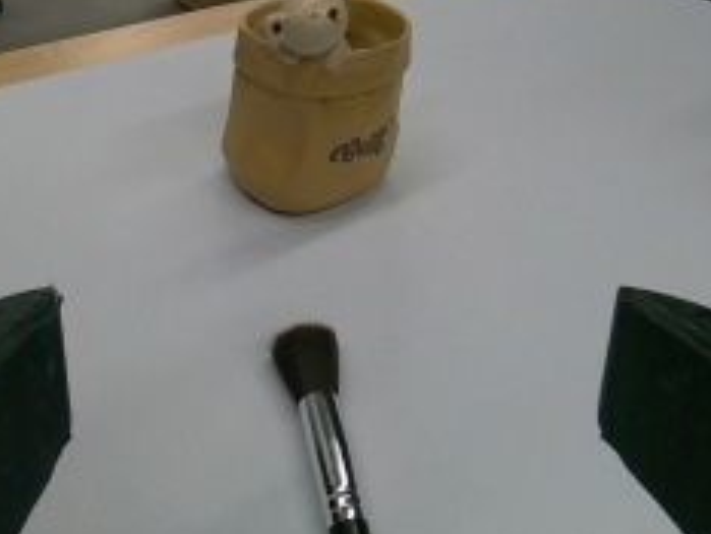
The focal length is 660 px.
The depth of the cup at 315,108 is 278 millimetres.
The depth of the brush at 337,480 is 201 millimetres.
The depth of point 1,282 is 257 millimetres.
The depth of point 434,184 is 346 millimetres.
